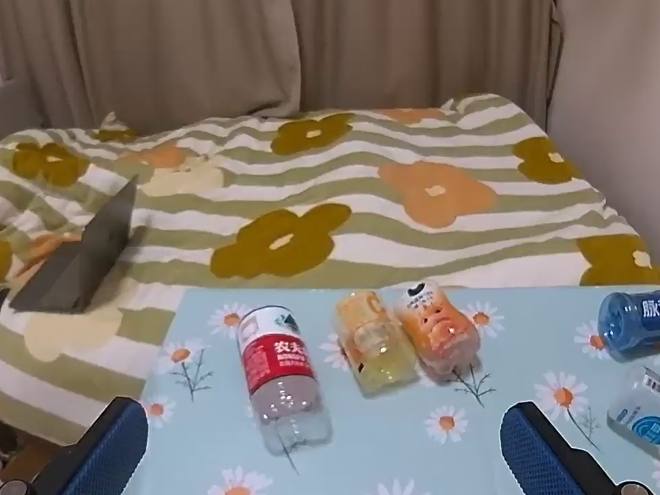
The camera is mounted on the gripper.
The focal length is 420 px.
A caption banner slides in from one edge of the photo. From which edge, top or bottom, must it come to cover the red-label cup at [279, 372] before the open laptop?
bottom
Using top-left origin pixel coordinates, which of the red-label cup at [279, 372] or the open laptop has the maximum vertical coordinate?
the red-label cup
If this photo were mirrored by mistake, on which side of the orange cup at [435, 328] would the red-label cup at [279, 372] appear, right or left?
right
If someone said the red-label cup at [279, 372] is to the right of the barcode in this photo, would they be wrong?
yes
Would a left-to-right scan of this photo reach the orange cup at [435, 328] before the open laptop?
no
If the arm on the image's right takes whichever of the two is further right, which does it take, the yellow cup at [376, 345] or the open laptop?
the yellow cup
